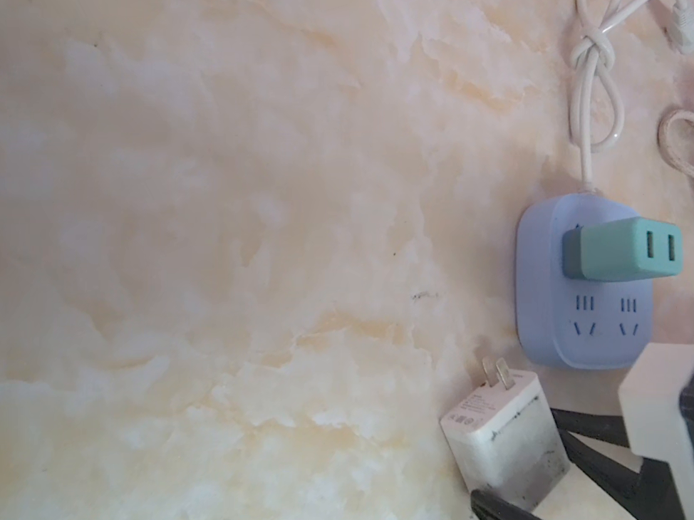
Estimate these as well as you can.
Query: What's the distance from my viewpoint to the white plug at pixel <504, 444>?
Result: 24.0 cm or so.
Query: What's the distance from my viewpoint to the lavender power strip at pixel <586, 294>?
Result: 28.0 cm or so.
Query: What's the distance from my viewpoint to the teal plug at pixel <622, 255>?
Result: 23.9 cm or so.
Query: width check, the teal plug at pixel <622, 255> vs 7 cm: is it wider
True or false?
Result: false
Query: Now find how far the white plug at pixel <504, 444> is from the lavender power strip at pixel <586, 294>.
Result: About 9.8 cm apart.
